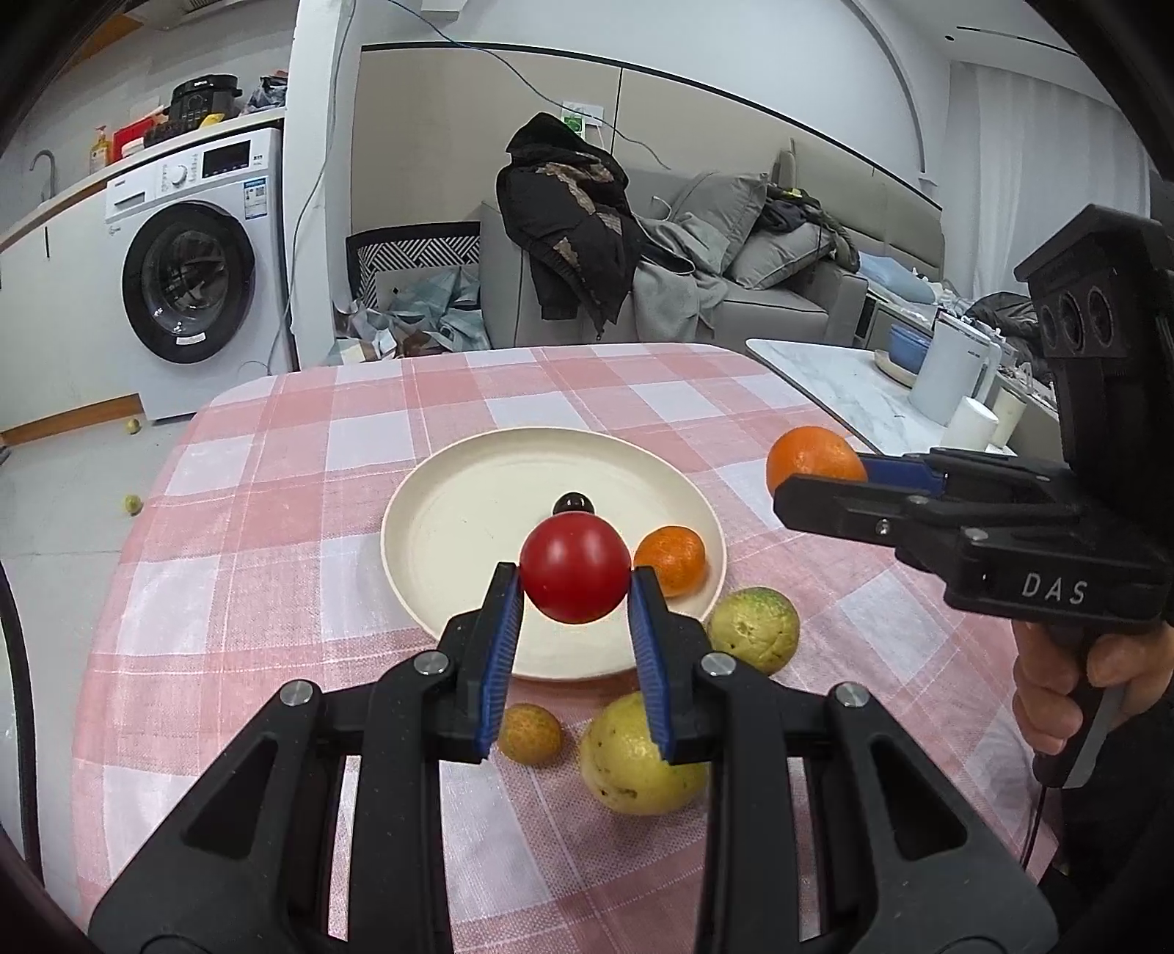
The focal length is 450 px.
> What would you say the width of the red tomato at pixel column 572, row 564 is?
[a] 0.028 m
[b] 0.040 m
a
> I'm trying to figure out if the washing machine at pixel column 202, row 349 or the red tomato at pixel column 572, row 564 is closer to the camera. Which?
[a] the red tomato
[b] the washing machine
a
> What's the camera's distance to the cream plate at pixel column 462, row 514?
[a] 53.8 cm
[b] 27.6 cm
b
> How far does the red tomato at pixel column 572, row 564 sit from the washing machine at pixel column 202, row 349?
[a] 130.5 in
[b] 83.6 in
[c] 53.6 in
c
